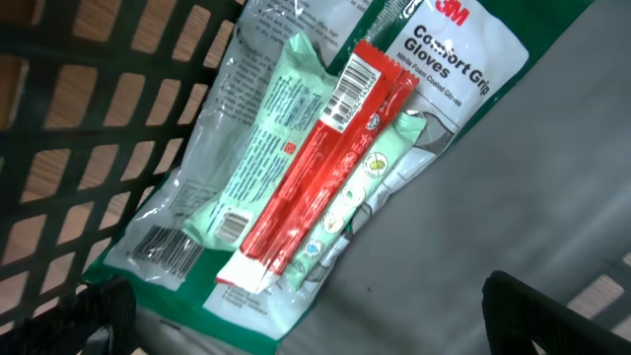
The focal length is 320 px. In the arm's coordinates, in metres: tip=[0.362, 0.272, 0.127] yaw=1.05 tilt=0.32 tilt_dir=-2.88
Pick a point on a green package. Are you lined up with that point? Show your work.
Green package: pixel (397, 137)
Going straight down, the gripper lands at: (347, 210)
Gap right in the image ≈ 0.022 m
Gap up in the image ≈ 0.038 m
Image right, in the arm's axes = (cos(yaw), sin(yaw)) = (cos(1.05), sin(1.05)) = (0.498, 0.867)
Image up, in the arm's axes = (-sin(yaw), cos(yaw)) = (-0.867, 0.498)
Move = gap right · image right + gap up · image up = 0.022 · (0.498, 0.867) + 0.038 · (-0.867, 0.498) = (-0.022, 0.038) m
Target = tip + move = (0.362, 0.272) + (-0.022, 0.038) = (0.340, 0.310) m
Length of the move = √((-0.022)² + 0.038²) = 0.044 m
Lined up (within 0.02 m)? 0.044 ≥ 0.02, so no
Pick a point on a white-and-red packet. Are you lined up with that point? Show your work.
White-and-red packet: pixel (376, 85)
Going straight down, the gripper lands at: (347, 210)
Gap right in the image ≈ 0.011 m
Gap up in the image ≈ 0.063 m
Image right, in the arm's axes = (cos(yaw), sin(yaw)) = (cos(1.05), sin(1.05)) = (0.498, 0.867)
Image up, in the arm's axes = (-sin(yaw), cos(yaw)) = (-0.867, 0.498)
Move = gap right · image right + gap up · image up = 0.011 · (0.498, 0.867) + 0.063 · (-0.867, 0.498) = (-0.049, 0.041) m
Target = tip + move = (0.362, 0.272) + (-0.049, 0.041) = (0.313, 0.313) m
Length of the move = √((-0.049)² + 0.041²) = 0.064 m
Lined up (within 0.02 m)? 0.064 ≥ 0.02, so no
